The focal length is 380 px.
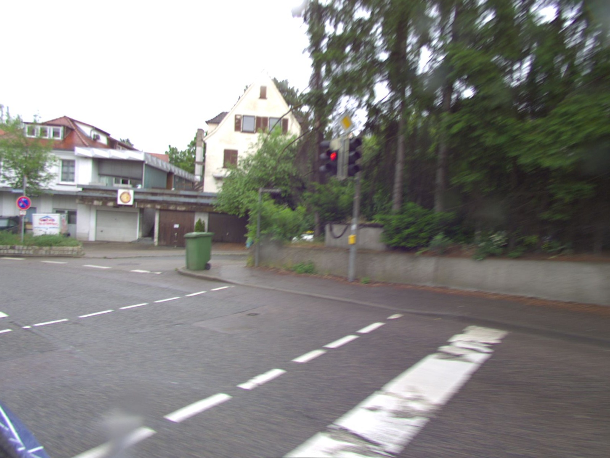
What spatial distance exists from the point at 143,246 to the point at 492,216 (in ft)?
83.8

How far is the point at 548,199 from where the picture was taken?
7026mm

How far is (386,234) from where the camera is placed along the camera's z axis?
9.27 meters

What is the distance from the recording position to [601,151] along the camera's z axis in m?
6.25

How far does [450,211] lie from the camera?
905 cm

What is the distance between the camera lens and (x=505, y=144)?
258 inches

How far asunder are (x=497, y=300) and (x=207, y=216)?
23.6m

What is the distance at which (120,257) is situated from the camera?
21680 mm

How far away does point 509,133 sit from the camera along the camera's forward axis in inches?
258

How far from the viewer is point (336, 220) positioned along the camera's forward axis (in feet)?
35.9

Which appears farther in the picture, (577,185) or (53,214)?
(53,214)

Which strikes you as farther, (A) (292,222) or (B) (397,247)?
(A) (292,222)

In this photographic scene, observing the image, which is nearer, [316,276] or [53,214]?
[316,276]

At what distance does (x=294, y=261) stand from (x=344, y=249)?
1.44 metres

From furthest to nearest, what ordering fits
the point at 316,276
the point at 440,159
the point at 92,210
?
the point at 92,210 → the point at 316,276 → the point at 440,159

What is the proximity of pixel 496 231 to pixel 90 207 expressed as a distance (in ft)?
89.6

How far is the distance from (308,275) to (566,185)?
6005 millimetres

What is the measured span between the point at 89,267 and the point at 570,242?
1623cm

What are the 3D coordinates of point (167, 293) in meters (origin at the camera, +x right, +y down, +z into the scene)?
(-3.24, 1.47, 8.97)

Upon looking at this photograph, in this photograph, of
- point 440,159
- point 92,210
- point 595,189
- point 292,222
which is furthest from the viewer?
point 92,210

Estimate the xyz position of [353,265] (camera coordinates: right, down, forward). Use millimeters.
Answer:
(1140, 826, 8993)

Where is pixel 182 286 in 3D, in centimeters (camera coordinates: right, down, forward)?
(-317, 143, 983)

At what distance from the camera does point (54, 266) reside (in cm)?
1586
